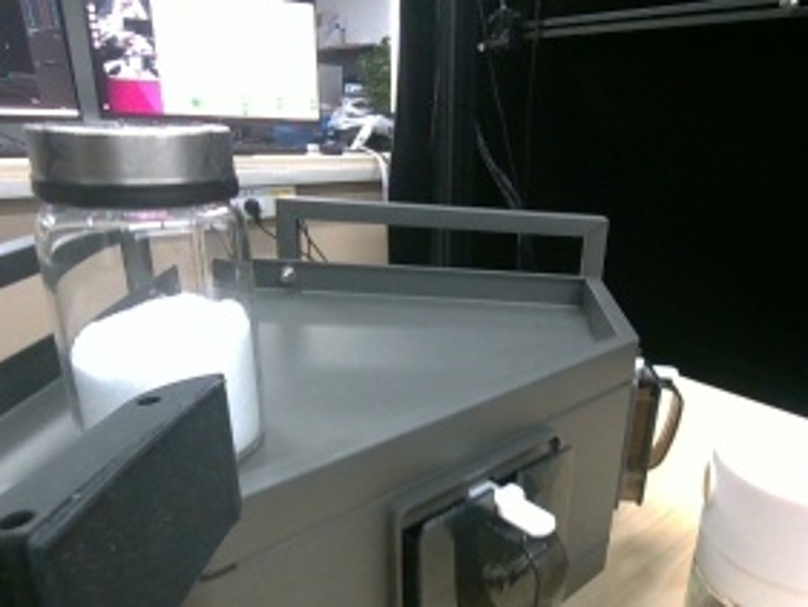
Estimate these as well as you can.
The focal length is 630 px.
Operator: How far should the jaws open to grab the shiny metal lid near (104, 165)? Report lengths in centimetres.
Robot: 2.0 centimetres, roughly.
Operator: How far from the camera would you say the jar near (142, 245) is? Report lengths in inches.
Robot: It's about 6.6 inches away.
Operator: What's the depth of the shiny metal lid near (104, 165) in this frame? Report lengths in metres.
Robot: Close to 0.158 metres.
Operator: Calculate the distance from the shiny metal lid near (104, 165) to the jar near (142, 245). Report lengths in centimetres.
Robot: Approximately 2.2 centimetres.
